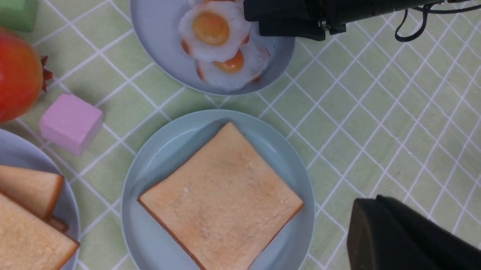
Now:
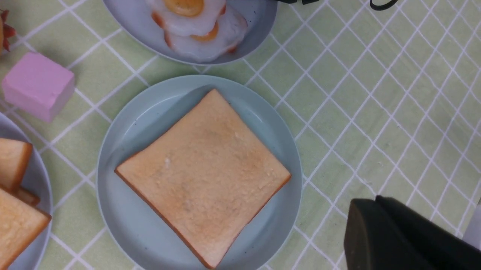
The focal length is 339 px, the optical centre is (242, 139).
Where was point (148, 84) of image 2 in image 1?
[169, 118]
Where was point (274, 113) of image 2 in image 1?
[286, 144]
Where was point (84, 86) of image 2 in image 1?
[111, 121]
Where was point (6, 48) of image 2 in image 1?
[44, 90]
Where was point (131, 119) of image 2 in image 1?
[153, 151]
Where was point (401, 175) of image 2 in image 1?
[414, 203]
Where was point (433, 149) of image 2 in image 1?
[445, 177]
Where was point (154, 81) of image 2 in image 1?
[175, 116]
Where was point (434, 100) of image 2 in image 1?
[445, 128]
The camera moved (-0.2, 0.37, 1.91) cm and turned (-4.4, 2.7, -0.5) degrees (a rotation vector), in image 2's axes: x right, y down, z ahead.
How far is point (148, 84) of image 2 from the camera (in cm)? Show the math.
Match in image 1: (169, 118)
Lens distortion: small
With the camera's turn undone = (169, 118) rotated by (4.4, -2.7, 0.5) degrees = (152, 91)
Disparity in y = 91 - 84 = 7 px, too small to triangulate
Estimated depth ~ 32.1 cm
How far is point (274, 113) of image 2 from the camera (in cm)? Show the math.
Match in image 1: (286, 144)
Lens distortion: small
With the camera's turn undone = (286, 144) rotated by (4.4, -2.7, 0.5) degrees = (270, 118)
Disparity in y = 118 - 113 = 5 px, too small to triangulate
Estimated depth ~ 34.1 cm
